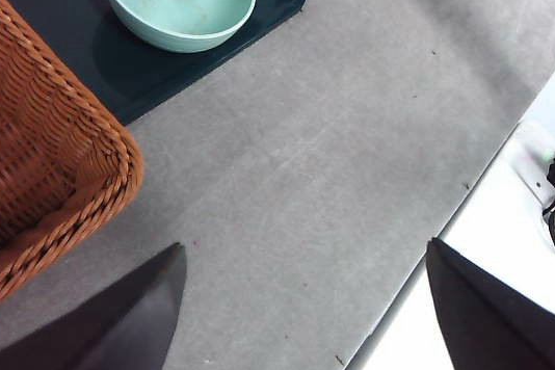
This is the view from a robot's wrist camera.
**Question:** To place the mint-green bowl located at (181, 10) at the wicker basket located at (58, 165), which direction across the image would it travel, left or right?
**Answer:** Left

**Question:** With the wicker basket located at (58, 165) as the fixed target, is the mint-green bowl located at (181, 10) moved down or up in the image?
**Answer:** Down

